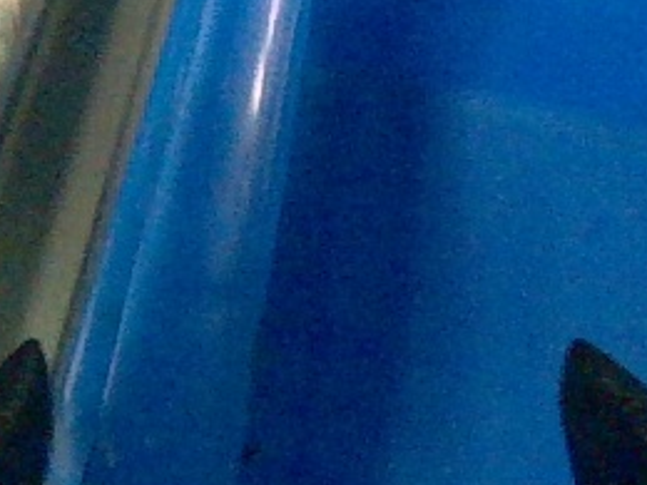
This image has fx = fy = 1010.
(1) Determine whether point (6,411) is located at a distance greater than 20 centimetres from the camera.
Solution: No.
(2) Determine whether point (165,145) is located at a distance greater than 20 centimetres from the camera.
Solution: No.
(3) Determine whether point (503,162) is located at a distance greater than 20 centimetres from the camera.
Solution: Yes.
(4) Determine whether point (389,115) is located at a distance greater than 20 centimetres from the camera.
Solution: Yes.
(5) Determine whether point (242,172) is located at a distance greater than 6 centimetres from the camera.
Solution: Yes.
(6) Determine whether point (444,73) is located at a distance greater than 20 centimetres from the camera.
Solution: Yes.
